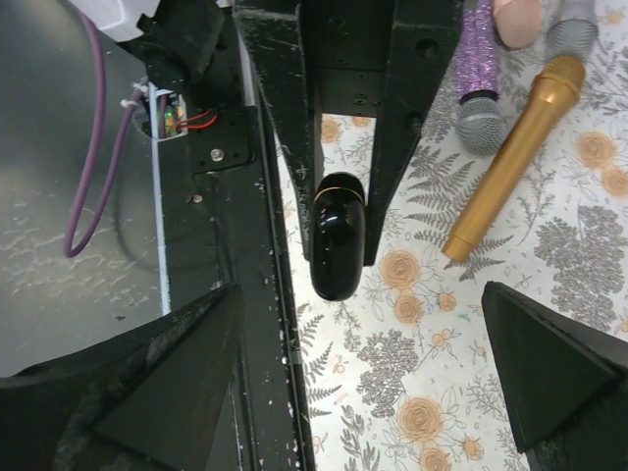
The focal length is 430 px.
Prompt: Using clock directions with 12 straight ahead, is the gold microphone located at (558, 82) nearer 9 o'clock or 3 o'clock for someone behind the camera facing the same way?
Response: 3 o'clock

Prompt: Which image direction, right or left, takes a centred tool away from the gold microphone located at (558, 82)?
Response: left

